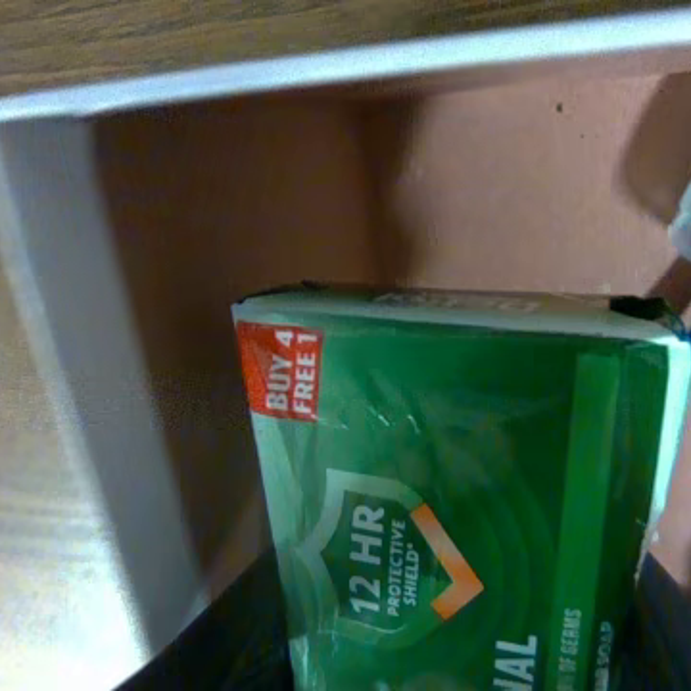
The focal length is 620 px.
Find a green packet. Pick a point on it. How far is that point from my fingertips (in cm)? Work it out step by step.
Where the fingertips would meet: at (419, 572), depth ≈ 9.5 cm
Green packet: at (467, 413), depth ≈ 6.8 cm
Forward = object depth - fingertip depth = 6.8 - 9.5 = -2.7 cm
Right of the fingertips ≈ 0.5 cm
Down from the fingertips ≈ -2.7 cm
Straight-line distance = √(forward² + right² + down²) = √((-2.7)² + 0.5² + (-2.7)²) = 3.9 cm
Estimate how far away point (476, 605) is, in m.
0.071
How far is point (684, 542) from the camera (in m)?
0.155
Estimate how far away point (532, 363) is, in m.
0.066
